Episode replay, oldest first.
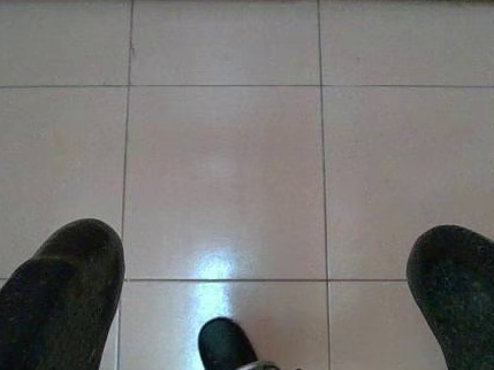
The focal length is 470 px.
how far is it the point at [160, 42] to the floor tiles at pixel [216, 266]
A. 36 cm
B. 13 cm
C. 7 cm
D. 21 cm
A.
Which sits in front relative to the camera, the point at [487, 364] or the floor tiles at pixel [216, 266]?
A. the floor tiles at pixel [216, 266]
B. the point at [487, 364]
B.
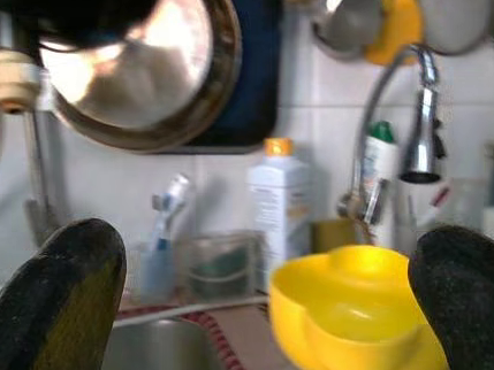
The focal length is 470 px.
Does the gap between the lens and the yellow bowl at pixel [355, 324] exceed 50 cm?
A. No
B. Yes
A.
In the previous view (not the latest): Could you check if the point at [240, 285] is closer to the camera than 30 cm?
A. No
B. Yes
A.
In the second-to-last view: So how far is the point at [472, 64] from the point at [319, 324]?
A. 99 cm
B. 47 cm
B.
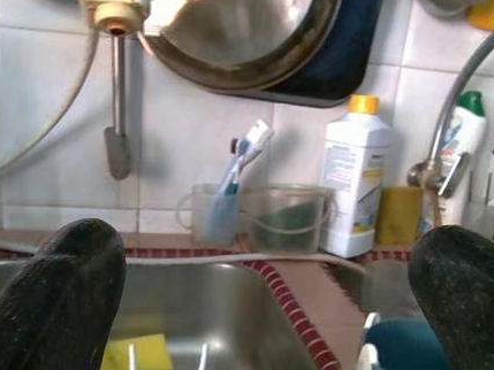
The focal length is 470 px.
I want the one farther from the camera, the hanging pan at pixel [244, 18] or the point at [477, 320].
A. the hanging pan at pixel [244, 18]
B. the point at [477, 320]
A.
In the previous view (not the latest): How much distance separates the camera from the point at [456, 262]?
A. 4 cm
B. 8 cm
B.
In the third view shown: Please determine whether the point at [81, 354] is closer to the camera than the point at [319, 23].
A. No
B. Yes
B.
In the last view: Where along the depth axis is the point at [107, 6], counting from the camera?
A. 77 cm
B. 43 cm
B.
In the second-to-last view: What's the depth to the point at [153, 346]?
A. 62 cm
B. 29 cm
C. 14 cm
A.
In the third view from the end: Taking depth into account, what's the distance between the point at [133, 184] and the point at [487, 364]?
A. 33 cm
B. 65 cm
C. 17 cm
B.
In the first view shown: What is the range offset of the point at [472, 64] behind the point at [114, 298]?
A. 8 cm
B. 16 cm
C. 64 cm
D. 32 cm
C.
